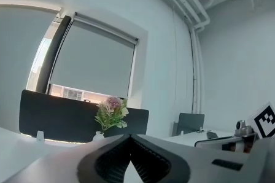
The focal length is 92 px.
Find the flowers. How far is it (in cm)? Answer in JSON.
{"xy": [111, 113], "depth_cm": 39.6}
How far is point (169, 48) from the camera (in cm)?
100.9
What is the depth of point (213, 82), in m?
1.21
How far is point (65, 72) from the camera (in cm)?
63.0
